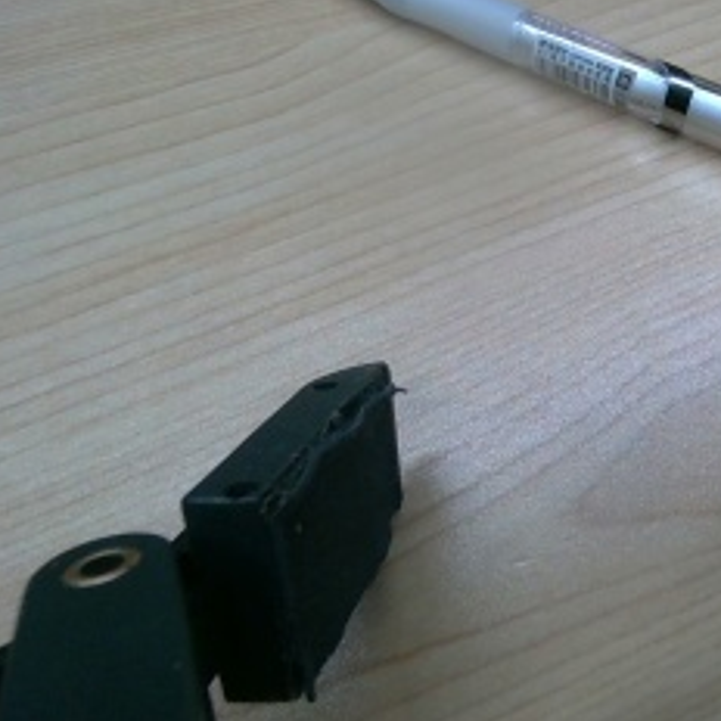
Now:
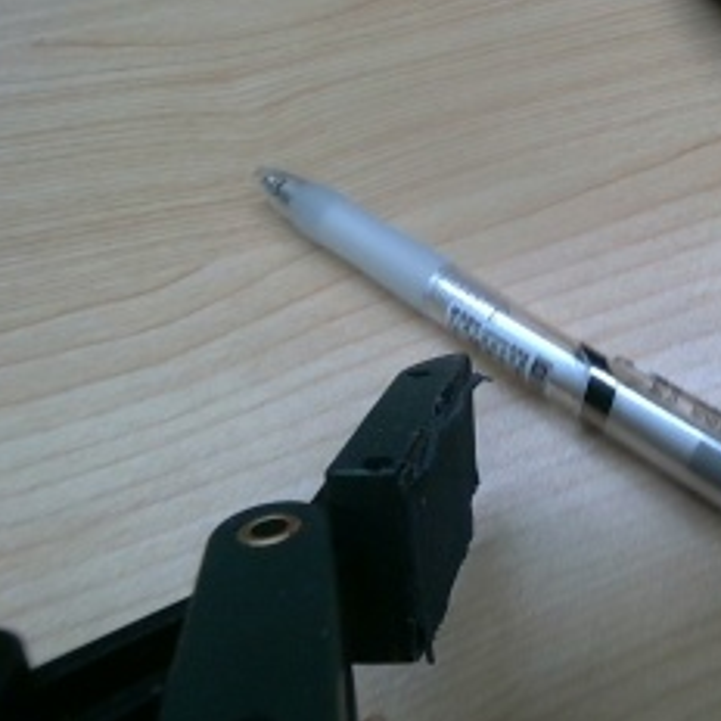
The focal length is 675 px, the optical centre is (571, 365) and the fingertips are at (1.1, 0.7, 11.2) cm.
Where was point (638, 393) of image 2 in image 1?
[714, 92]
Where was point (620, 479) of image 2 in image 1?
[695, 172]
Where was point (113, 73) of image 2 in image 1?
out of view
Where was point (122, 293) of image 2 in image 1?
[233, 67]
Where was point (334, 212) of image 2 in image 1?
out of view
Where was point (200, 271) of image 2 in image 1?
[299, 47]
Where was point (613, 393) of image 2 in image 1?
[690, 95]
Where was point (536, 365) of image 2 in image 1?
[620, 76]
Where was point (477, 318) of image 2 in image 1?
[562, 47]
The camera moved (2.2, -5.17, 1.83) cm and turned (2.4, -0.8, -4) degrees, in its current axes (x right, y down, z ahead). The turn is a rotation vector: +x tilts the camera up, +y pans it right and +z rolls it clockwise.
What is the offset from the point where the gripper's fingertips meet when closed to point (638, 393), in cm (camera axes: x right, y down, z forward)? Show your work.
In image 1: (714, 92)
Lens distortion: small
Without the rotation = (714, 92) rotated by (-2.4, 0.8, 4) degrees = (739, 134)
Parallax in y = 134 − 393 = -259 px
Pixels from centre = 134 − 365 = -231 px
Depth = (focal length × move down − pixels from centre × move ahead) ÷ parallax = (675 × (-5.17) − (-231) × 1.83) ÷ (-259) = (-3489.75 − (-422.73)) ÷ (-259) = -3067.02 ÷ (-259) = 11.8 cm
Right of the camera = (x − centre x) × depth ÷ focal length = (638 − 571) × 11.8 ÷ 675 = 1.2 cm
Down from the camera = (y − centre y) × depth ÷ focal length = (393 − 365) × 11.8 ÷ 675 = 0.5 cm
From the fingertips = (right, down, depth) − fingertips = (1.2, 0.5, 11.8) − (1.1, 0.7, 11.2) = (0.1, -0.2, 0.6) cm
Would closing now pinch that exact spot? maybe
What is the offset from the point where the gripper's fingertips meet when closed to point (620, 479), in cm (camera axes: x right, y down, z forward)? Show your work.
In image 1: (695, 172)
Lens distortion: small
Without the rotation = (695, 172) rotated by (-2.4, 0.8, 4) degrees = (715, 211)
Parallax in y = 211 − 479 = -268 px
Pixels from centre = 211 − 365 = -154 px
Depth = (focal length × move down − pixels from centre × move ahead) ÷ parallax = (675 × (-5.17) − (-154) × 1.83) ÷ (-268) = (-3489.75 − (-281.82)) ÷ (-268) = -3207.93 ÷ (-268) = 12.0 cm
Right of the camera = (x − centre x) × depth ÷ focal length = (620 − 571) × 12.0 ÷ 675 = 0.9 cm
Down from the camera = (y − centre y) × depth ÷ focal length = (479 − 365) × 12.0 ÷ 675 = 2.0 cm
From the fingertips = (right, down, depth) − fingertips = (0.9, 2.0, 12.0) − (1.1, 0.7, 11.2) = (-0.2, 1.3, 0.8) cm
Would closing now pinch that exact spot? maybe
